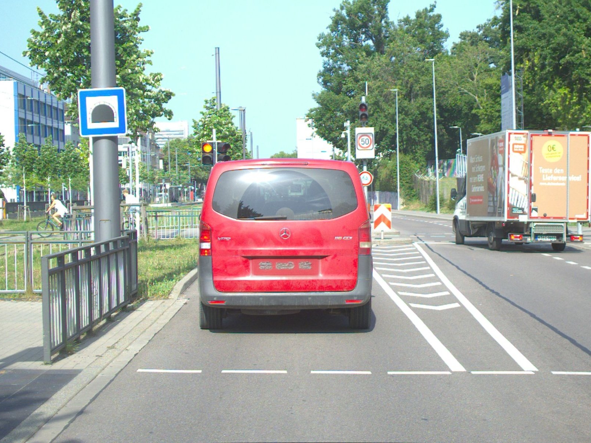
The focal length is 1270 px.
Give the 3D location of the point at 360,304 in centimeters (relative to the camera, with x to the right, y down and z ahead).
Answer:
(66, 83, 1273)

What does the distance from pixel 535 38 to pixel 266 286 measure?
57.1m

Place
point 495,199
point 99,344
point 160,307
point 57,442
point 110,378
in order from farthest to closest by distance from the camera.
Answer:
1. point 495,199
2. point 160,307
3. point 99,344
4. point 110,378
5. point 57,442

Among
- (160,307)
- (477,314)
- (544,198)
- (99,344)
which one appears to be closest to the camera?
(99,344)

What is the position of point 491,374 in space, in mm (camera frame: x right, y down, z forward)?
(1657, 1288, 10675)

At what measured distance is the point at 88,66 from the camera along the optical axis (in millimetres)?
26015

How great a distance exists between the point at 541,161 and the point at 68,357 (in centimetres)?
2097

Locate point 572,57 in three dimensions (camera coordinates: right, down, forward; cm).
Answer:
(1545, -910, 7040)

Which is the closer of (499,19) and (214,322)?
(214,322)

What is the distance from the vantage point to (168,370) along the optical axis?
10952 mm

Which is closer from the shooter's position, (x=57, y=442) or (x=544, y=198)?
(x=57, y=442)

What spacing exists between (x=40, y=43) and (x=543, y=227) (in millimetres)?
12918

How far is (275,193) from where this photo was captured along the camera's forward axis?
41.6 ft

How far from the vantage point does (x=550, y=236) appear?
3122 centimetres

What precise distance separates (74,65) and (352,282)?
14847mm

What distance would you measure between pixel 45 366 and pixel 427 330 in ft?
15.0

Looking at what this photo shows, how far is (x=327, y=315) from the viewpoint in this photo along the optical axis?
44.6 feet

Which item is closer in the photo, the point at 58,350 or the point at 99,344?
the point at 58,350

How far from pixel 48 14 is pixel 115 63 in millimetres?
1660

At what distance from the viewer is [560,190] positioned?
31.1 metres

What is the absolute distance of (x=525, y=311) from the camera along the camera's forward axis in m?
15.9

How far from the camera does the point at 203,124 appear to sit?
5567 centimetres

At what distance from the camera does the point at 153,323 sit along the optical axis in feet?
47.7
